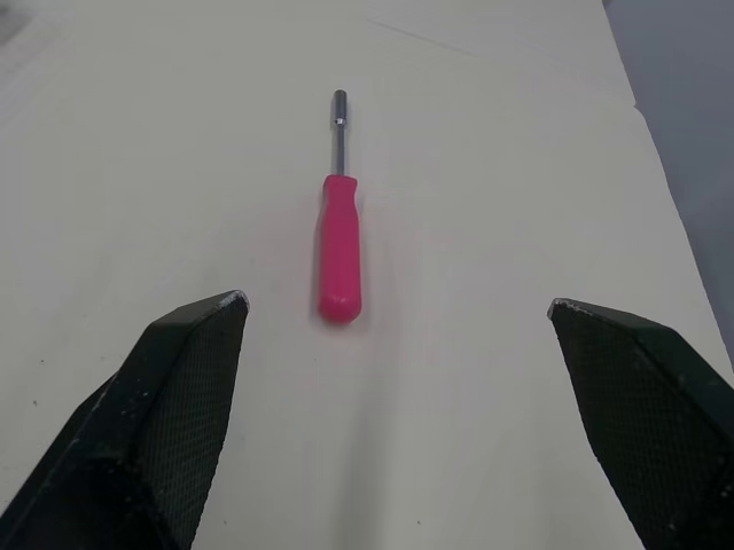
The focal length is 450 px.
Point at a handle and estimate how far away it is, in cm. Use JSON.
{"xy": [340, 300], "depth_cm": 19.9}
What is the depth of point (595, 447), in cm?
8.3
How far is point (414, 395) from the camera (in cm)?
20.2
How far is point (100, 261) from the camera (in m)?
0.200
